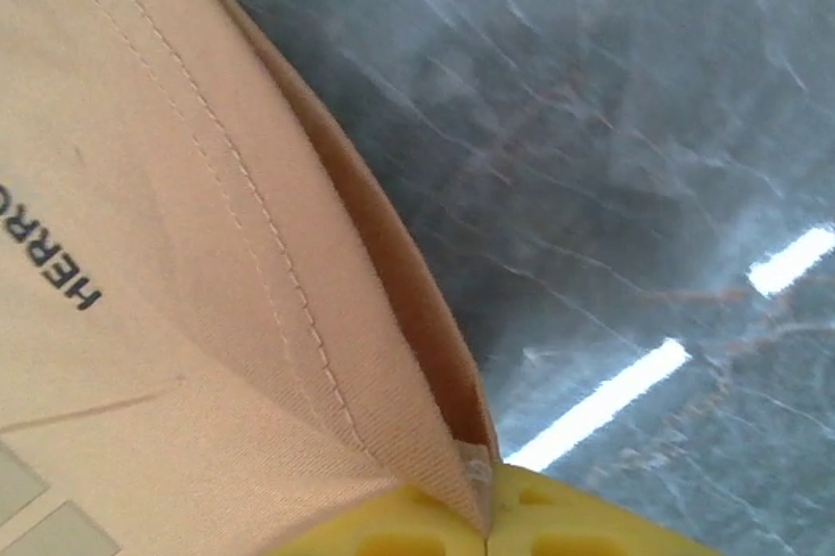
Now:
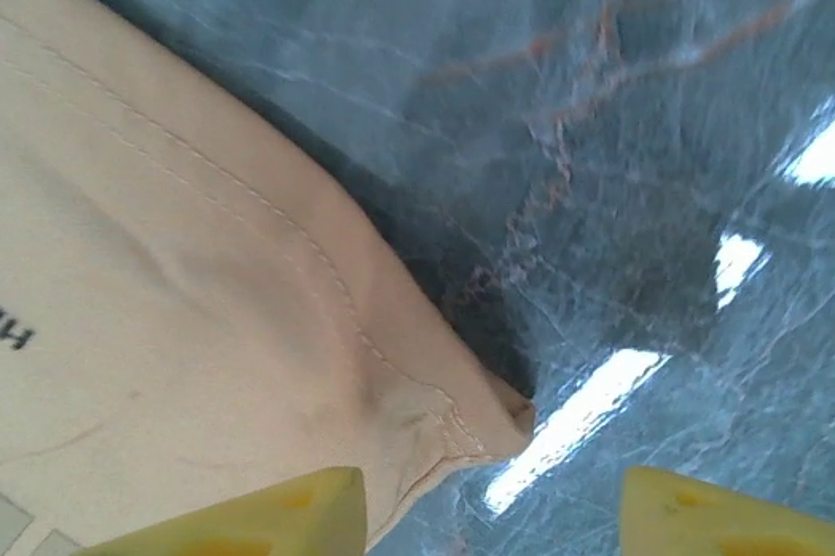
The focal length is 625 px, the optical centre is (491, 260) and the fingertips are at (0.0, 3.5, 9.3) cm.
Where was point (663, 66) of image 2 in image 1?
[823, 327]
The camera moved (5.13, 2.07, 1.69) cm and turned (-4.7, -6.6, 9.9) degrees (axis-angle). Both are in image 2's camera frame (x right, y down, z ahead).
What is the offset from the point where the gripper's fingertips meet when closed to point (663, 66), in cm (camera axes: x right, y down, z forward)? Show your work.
Same point in image 1: (823, 327)
Lens distortion: small
Without the rotation = (823, 327) rotated by (4.7, 6.6, -9.9) degrees = (924, 210)
Parallax in x = 924 - 663 = 261 px
Pixels from centre = 924 - 491 = 433 px
Depth = (focal length * move right - pixels from centre * move ahead) / parallax = (625 * 5.13 - 433 * 1.69) / 261 = (3206.25 - 731.77) / 261 = 2474.48 / 261 = 9.5 cm
Right of the camera = (x - centre x) * depth / focal length = (663 - 491) * 9.5 / 625 = 2.6 cm
Down from the camera = (y - centre y) * depth / focal length = (66 - 260) * 9.5 / 625 = -2.9 cm
From the fingertips = (right, down, depth) - fingertips = (2.6, -2.9, 9.5) - (0.0, 3.5, 9.3) = (2.6, -6.4, 0.2) cm
Is that point where the fingertips would close? no
